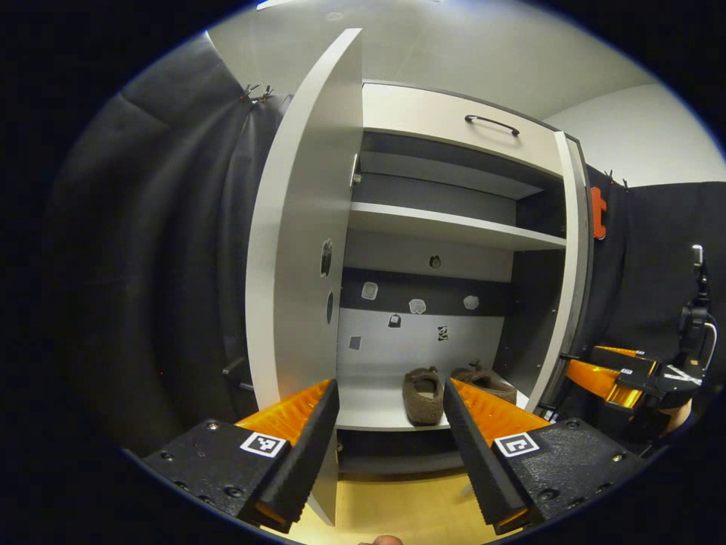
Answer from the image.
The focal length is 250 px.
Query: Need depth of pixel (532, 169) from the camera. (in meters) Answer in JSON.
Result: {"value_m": 0.33}
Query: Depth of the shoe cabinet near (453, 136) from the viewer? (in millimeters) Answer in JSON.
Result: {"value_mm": 309}
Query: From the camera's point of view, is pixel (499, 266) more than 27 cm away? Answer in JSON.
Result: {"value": true}
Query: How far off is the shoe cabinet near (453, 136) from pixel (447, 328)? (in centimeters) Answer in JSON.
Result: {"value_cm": 55}
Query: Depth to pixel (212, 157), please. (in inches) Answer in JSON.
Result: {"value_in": 20}
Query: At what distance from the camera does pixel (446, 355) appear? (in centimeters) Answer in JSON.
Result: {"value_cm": 64}
